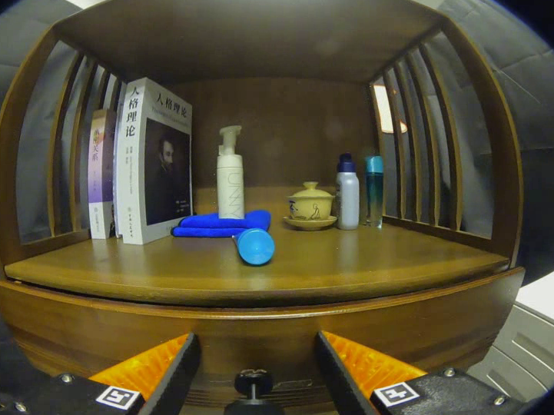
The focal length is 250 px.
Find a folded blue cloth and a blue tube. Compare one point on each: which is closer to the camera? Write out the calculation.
Folded blue cloth: pixel (216, 224), depth ≈ 36.1 cm
Blue tube: pixel (254, 245), depth ≈ 22.1 cm
Depths: 22.1 < 36.1
Closer to the camera: blue tube
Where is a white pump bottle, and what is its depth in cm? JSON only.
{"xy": [230, 173], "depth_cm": 38.7}
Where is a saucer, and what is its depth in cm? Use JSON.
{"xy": [310, 225], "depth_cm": 38.0}
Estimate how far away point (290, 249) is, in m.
0.274
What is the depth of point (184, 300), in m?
0.160
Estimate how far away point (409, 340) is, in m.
0.139
